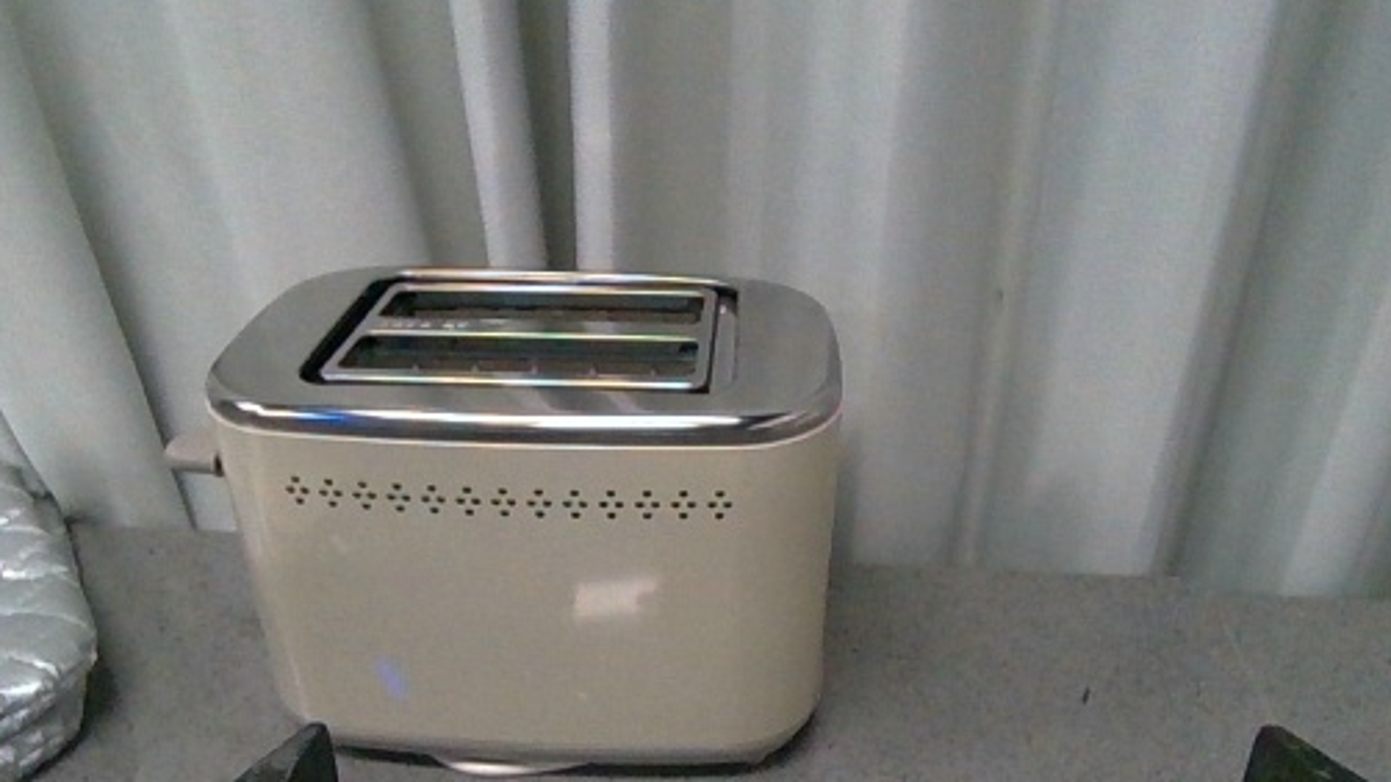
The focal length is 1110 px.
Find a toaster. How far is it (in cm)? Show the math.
Pixel: (538, 494)
Edges: (236, 519), (832, 519)
Size in pixels = 832 - 236 = 596 px
Actual size ≈ 23.5 cm
Depth = focal length × actual size / size in pixels = 1110 × 23.5 / 596 = 43.8 cm
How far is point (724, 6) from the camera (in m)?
0.540
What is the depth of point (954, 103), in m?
0.537
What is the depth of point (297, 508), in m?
0.422
